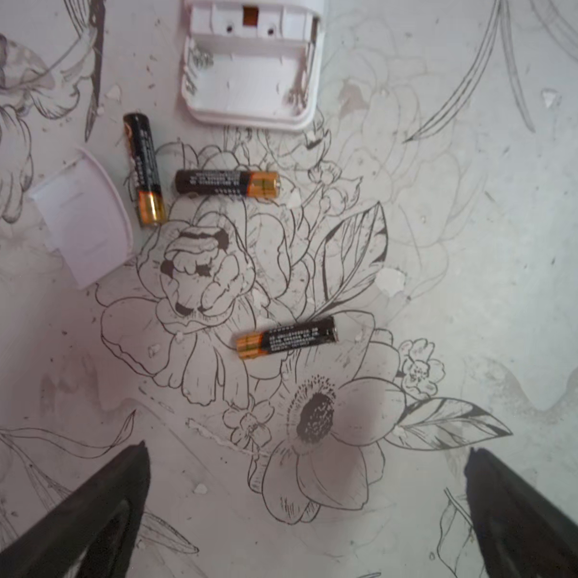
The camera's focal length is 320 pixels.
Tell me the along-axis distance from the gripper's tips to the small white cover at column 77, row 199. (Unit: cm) 8.9 centimetres
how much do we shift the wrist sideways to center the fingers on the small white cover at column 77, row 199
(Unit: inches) Left: 4.0 inches
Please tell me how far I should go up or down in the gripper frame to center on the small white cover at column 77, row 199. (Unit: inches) Up: 2.1 inches
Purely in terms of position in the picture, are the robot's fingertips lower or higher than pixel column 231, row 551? Higher
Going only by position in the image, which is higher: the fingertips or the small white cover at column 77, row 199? The small white cover at column 77, row 199
